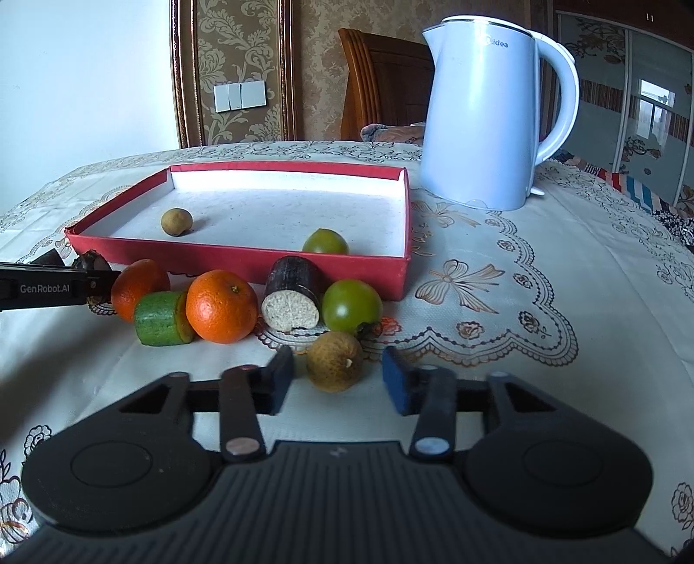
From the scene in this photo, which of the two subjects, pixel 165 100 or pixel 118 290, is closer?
pixel 118 290

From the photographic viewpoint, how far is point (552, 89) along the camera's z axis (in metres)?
2.35

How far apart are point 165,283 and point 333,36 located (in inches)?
49.58

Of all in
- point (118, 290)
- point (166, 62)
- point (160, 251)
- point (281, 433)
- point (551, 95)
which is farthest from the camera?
point (551, 95)

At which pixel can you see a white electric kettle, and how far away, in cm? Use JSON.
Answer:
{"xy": [486, 109], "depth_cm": 30.2}

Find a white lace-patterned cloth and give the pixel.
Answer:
[521,282]

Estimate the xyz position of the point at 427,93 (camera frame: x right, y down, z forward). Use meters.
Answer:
(0.423, -0.839, 1.292)

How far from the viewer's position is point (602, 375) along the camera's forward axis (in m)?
0.15

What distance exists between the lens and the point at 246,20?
2.549 ft

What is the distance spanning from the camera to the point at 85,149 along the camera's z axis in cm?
75.7

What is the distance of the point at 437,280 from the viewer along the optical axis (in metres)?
0.23

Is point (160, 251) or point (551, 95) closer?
point (160, 251)

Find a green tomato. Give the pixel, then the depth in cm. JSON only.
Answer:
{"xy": [351, 304], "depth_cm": 17.3}

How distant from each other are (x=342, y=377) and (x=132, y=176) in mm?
573

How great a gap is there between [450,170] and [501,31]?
7.32 inches

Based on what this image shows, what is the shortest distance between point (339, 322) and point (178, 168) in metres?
0.35

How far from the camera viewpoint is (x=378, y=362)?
0.17 metres

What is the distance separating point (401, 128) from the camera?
3.657 feet

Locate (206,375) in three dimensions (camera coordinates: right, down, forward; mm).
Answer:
(-72, 55, 162)

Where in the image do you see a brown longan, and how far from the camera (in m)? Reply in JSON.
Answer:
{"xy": [335, 362], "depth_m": 0.146}

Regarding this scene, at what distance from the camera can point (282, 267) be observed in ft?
0.62
